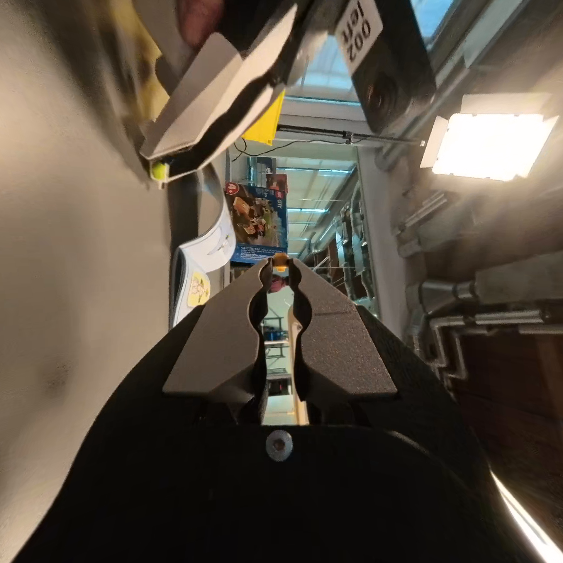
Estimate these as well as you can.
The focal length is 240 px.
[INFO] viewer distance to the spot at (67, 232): 0.077 m.
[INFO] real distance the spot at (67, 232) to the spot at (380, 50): 0.196 m.
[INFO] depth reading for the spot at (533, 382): 2.031 m.
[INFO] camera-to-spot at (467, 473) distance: 0.049 m.
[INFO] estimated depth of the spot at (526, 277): 1.801 m.
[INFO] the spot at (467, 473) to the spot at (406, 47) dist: 0.206 m.
